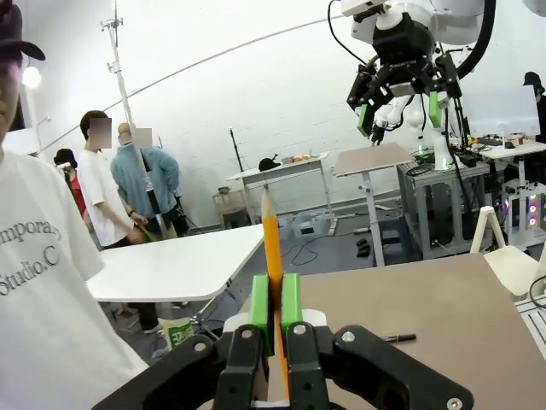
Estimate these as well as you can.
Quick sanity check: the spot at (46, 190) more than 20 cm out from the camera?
Yes

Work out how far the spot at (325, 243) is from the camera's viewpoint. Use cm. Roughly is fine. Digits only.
329

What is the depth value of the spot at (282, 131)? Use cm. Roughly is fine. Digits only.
400

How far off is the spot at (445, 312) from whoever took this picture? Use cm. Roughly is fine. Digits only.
51

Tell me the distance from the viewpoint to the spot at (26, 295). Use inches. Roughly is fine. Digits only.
14

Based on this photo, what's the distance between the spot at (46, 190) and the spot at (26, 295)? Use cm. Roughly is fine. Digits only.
20

